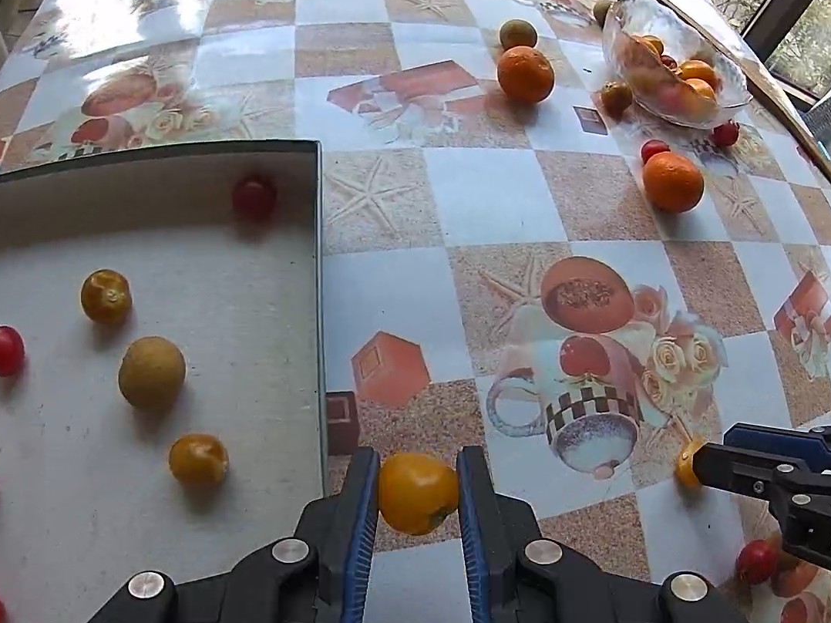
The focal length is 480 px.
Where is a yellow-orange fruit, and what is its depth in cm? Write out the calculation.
Position in the image: (418, 493)
Endpoints: (418, 452), (418, 536)
Apparent size = 536 - 452 = 84 px
Real size ≈ 2.1 cm
Distance from the camera = focal length × real size / apparent size = 480 × 2.1 / 84 = 12.0 cm
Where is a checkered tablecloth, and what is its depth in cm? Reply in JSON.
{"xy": [491, 213], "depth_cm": 23.1}
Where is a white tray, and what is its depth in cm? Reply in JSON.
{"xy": [105, 543], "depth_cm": 14.2}
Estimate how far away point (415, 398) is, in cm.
19.1
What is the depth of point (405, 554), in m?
0.168
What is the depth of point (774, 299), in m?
0.250
